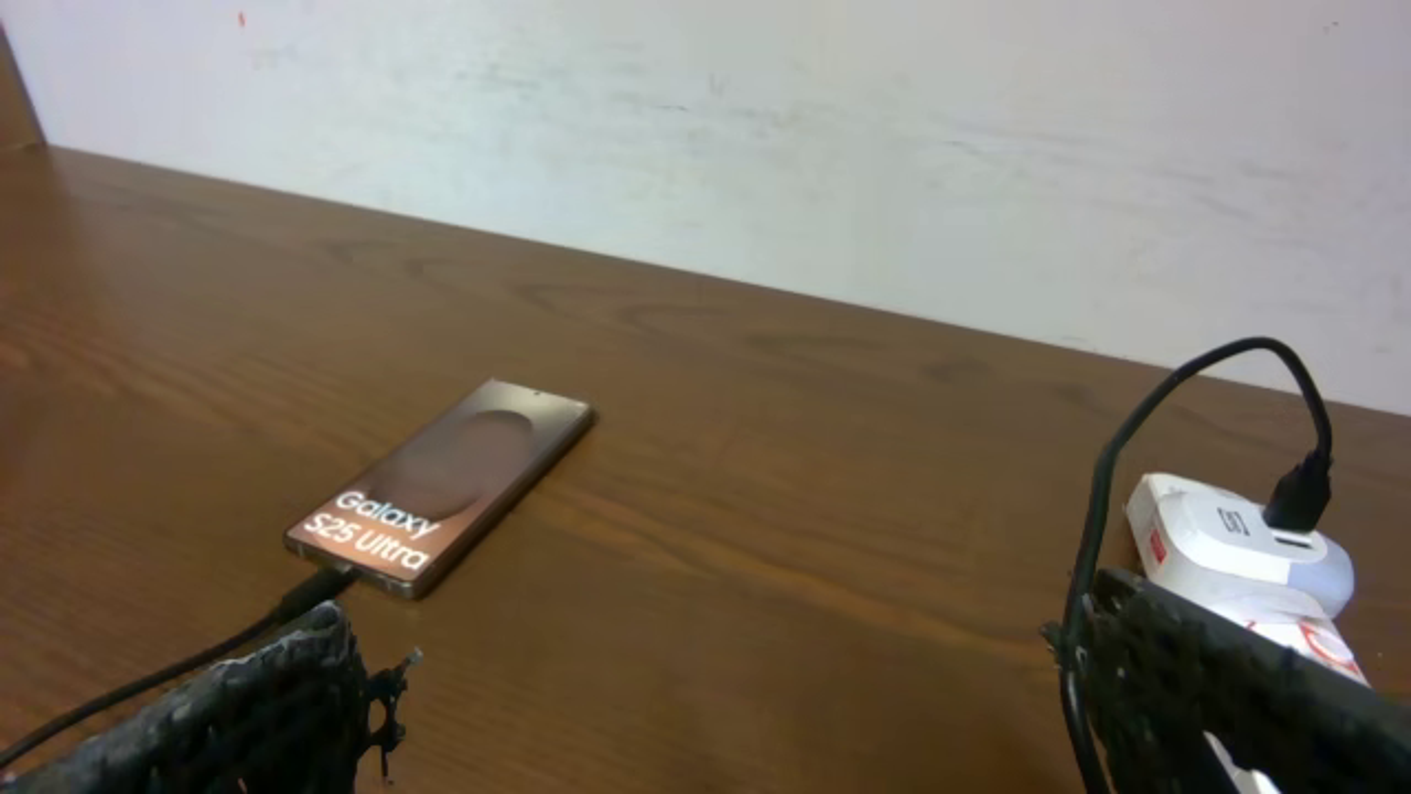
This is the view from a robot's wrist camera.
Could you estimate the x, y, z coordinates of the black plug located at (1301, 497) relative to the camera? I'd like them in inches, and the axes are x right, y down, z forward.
(9.7, 1.7, 11.4)

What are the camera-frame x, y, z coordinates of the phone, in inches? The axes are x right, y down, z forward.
(-5.5, 2.4, 13.1)

